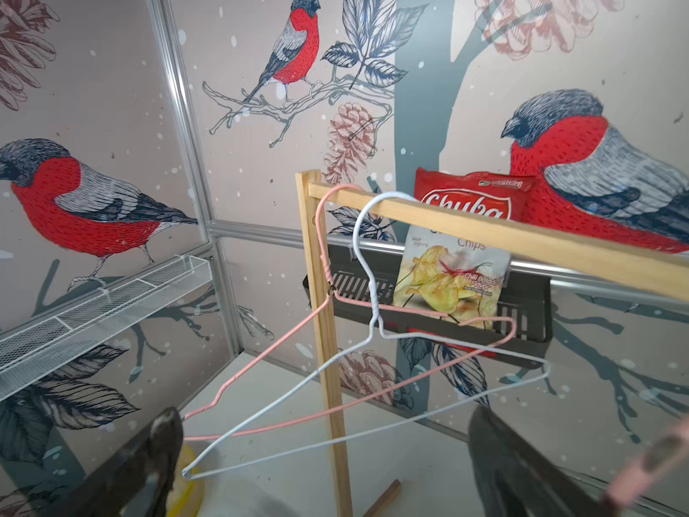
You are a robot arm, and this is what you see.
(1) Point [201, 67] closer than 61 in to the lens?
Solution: Yes
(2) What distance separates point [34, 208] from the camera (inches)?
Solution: 19.5 in.
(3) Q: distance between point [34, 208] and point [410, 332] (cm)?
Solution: Around 71.7 cm.
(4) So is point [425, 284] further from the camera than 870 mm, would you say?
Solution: No
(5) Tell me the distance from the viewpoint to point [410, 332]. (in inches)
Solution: Depth: 20.0 in.
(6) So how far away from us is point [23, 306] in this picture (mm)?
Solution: 498 mm, roughly.
